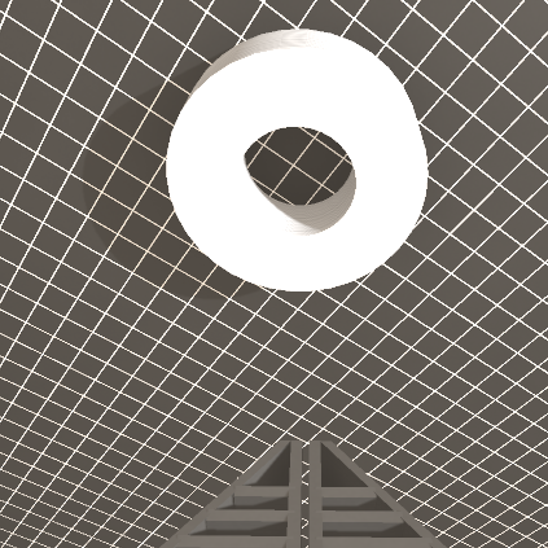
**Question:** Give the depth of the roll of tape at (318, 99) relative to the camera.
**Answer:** Approximately 0.158 m.

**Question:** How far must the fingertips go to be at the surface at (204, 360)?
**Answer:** Approximately 0.138 m.

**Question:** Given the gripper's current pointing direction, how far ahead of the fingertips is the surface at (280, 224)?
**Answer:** Approximately 0.096 m.

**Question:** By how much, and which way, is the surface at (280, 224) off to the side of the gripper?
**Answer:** Left by 0.008 m.

